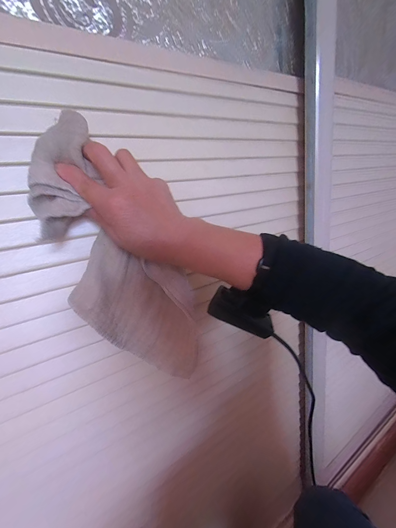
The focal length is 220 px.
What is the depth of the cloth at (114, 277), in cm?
24.2
